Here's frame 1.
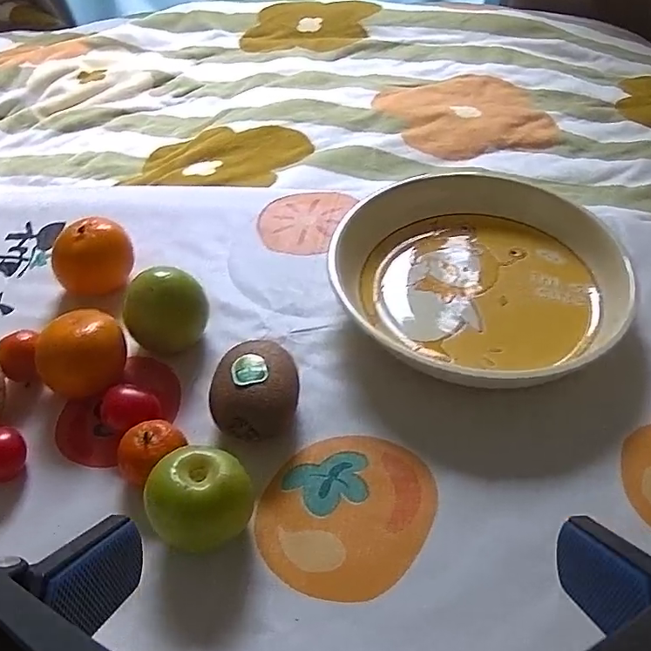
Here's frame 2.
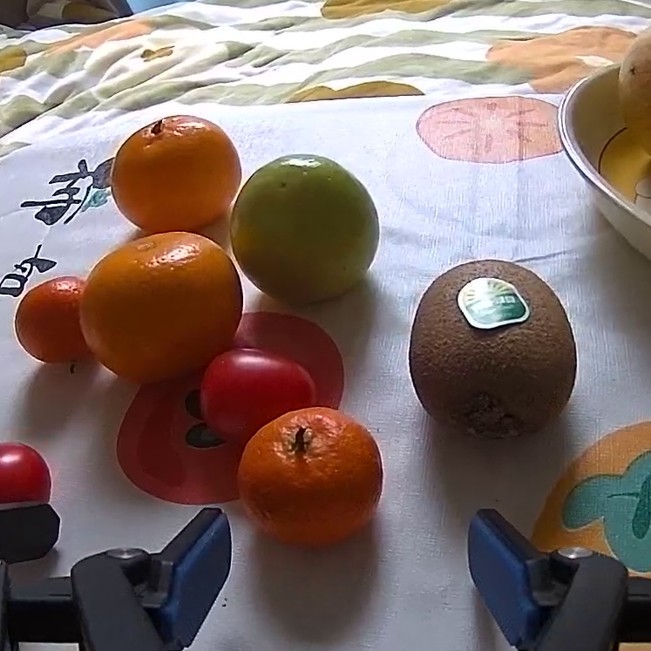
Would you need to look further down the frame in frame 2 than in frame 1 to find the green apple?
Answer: no
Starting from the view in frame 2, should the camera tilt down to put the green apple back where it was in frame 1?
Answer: no
